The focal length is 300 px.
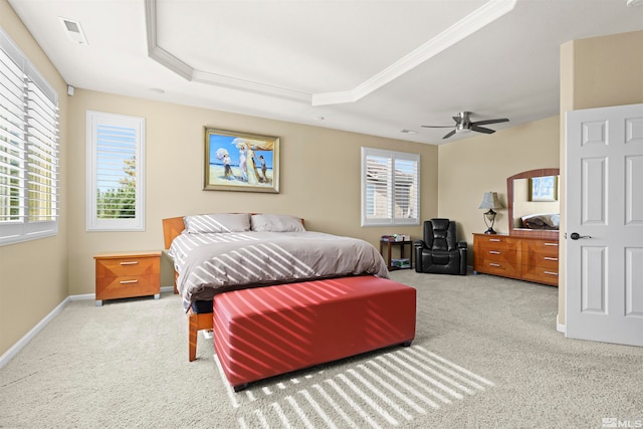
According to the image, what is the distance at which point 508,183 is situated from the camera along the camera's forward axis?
17.3ft

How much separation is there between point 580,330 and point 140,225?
482 centimetres

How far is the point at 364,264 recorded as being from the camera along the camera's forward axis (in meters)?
2.77

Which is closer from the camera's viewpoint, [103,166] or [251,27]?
[251,27]

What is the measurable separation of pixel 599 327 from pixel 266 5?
374cm

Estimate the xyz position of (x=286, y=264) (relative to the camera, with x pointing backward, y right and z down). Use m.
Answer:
(-2.48, -0.28, 0.41)

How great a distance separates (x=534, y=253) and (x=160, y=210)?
5.41 m

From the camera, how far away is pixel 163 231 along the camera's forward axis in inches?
159

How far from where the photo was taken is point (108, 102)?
3793 mm

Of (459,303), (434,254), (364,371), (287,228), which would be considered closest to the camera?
(364,371)

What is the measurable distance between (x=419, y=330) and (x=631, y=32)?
3068 millimetres

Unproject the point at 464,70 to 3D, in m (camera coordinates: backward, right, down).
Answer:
(-3.14, 1.47, -1.48)

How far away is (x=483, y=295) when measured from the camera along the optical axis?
13.1 feet

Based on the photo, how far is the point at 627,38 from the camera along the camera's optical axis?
8.33 feet

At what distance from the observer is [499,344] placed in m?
2.48

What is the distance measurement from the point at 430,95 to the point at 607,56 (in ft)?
5.40

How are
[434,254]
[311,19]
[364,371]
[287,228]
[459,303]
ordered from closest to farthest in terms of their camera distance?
[364,371]
[311,19]
[459,303]
[287,228]
[434,254]

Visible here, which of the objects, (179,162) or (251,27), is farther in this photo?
(179,162)

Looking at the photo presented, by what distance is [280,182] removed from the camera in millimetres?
4836

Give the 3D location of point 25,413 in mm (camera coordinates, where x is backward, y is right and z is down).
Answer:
(-1584, -1538, 1034)

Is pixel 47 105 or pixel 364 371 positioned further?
pixel 47 105

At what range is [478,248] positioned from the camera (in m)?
5.36

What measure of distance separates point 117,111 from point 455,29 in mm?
3920
